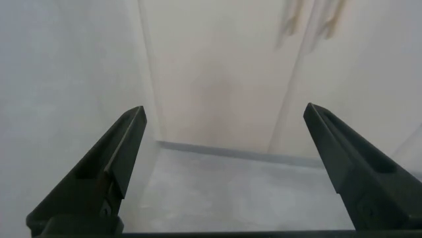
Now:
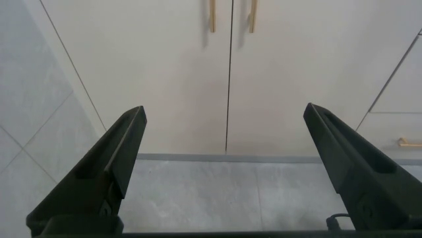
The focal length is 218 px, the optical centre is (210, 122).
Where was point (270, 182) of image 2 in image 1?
[308, 184]
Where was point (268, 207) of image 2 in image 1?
[307, 207]
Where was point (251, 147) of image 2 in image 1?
[296, 147]
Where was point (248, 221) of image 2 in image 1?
[289, 219]
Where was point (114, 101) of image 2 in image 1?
[177, 92]
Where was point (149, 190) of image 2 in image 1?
[192, 180]
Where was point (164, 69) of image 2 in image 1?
[233, 65]
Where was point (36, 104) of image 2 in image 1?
[119, 87]
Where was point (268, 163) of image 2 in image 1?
[305, 166]
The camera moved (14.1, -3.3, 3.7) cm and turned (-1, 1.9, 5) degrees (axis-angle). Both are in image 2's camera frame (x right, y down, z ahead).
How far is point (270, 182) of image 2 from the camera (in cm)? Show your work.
In image 1: (308, 184)
Lens distortion: small
Corrected for the turn = (308, 184) rotated by (1, -1.9, -5) degrees = (304, 171)
Disparity in x = 304 - 270 = 34 px
Pixels from centre = 304 - 210 = 94 px
Depth = (focal length · move right - pixels from centre · move ahead) / disparity = (218 · 14.1 - 94 · 3.7) / 34 = (3073.8 - 347.8) / 34 = 2726 / 34 = 80.2 cm
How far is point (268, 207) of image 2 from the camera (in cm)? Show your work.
In image 1: (307, 207)
Lens distortion: small
Corrected for the turn = (307, 207) rotated by (1, -1.9, -5) degrees = (305, 193)
Disparity in x = 305 - 268 = 37 px
Pixels from centre = 305 - 210 = 95 px
Depth = (focal length · move right - pixels from centre · move ahead) / disparity = (218 · 14.1 - 95 · 3.7) / 37 = (3073.8 - 351.5) / 37 = 2722.3 / 37 = 73.6 cm
